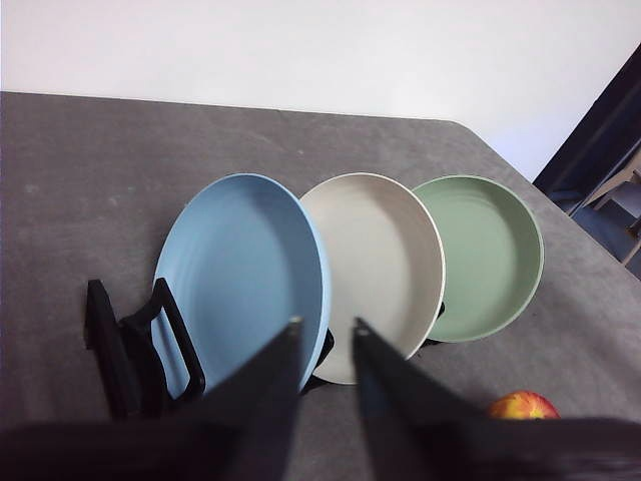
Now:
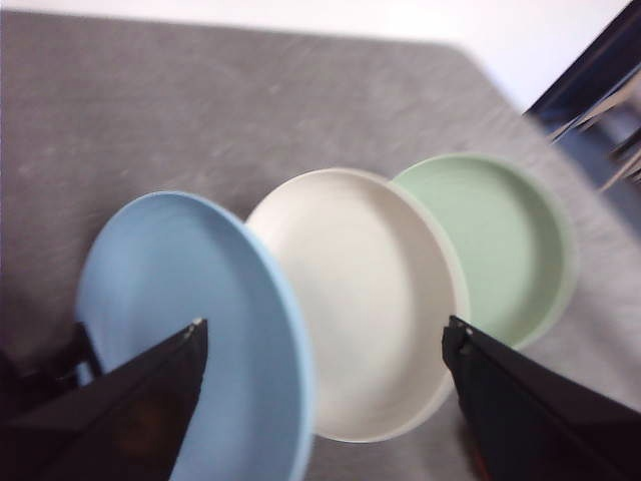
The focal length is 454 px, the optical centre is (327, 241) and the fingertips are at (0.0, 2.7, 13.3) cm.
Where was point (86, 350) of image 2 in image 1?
[165, 297]
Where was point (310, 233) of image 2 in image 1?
[333, 231]
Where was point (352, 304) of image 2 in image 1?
[363, 283]
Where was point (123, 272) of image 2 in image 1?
[193, 248]
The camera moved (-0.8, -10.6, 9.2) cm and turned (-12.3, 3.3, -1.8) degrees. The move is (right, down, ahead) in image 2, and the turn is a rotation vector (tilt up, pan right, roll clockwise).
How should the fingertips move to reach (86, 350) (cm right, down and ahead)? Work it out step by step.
Same point in image 1: (165, 297)
Lens distortion: small
Without the rotation = (165, 297) rotated by (12.3, -3.3, 1.8) degrees = (135, 194)
Parallax in y = 194 − 350 = -156 px
Pixels from centre = 194 − 241 = -47 px
Depth = (focal length × move down − pixels from centre × move ahead) / parallax = (454 × (-10.6) − (-47) × 9.2) / (-156) = (-4812.4 − (-432.4)) / (-156) = -4380 / (-156) = 28.1 cm
Right of the camera = (x − centre x) × depth / focal length = (86 − 327) × 28.1 / 454 = -14.9 cm
Down from the camera = (y − centre y) × depth / focal length = (350 − 241) × 28.1 / 454 = 6.7 cm
From the fingertips = (right, down, depth) − fingertips = (-14.9, 6.7, 28.1) − (0.0, 2.7, 13.3) = (-14.9, 4.0, 14.8) cm
Would the fingertips close on that exact spot? no
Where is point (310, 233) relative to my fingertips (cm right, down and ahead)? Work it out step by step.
Same point in image 1: (333, 231)
Lens distortion: small
Without the rotation = (333, 231) rotated by (12.3, -3.3, 1.8) degrees = (308, 131)
Parallax in y = 131 − 233 = -102 px
Pixels from centre = 131 − 241 = -110 px
Depth = (focal length × move down − pixels from centre × move ahead) / parallax = (454 × (-10.6) − (-110) × 9.2) / (-102) = (-4812.4 − (-1012)) / (-102) = -3800.4 / (-102) = 37.3 cm
Right of the camera = (x − centre x) × depth / focal length = (310 − 327) × 37.3 / 454 = -1.4 cm
Down from the camera = (y − centre y) × depth / focal length = (233 − 241) × 37.3 / 454 = -0.7 cm
From the fingertips = (right, down, depth) − fingertips = (-1.4, -0.7, 37.3) − (0.0, 2.7, 13.3) = (-1.4, -3.4, 24.0) cm
Would the fingertips close on that exact spot? no
